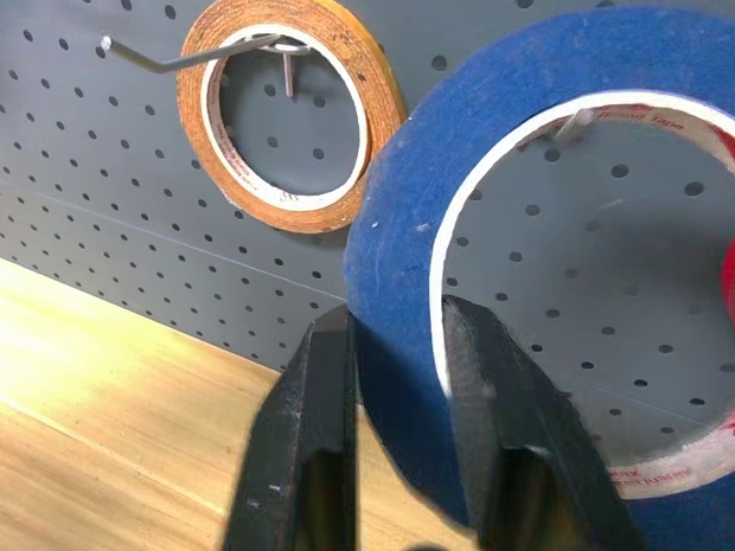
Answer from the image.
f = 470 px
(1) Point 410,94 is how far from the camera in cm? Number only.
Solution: 18.7
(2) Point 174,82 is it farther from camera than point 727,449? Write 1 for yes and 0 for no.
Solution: 1
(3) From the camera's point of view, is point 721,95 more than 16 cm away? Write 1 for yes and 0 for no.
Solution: 0
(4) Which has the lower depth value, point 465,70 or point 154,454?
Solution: point 465,70
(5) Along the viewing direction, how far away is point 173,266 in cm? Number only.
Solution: 31.8
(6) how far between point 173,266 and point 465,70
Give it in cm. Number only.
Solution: 27.1
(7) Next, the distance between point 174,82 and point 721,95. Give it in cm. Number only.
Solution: 22.4
